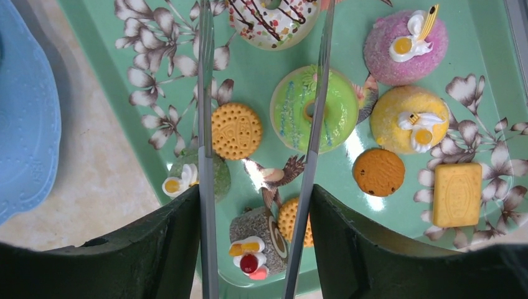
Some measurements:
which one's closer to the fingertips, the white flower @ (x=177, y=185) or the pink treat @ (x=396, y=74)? white flower
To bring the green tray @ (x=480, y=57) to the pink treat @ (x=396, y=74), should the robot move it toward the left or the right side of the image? left
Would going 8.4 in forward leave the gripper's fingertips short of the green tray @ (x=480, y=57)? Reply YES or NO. NO.
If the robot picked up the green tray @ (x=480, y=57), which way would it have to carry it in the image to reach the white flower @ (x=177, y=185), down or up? down
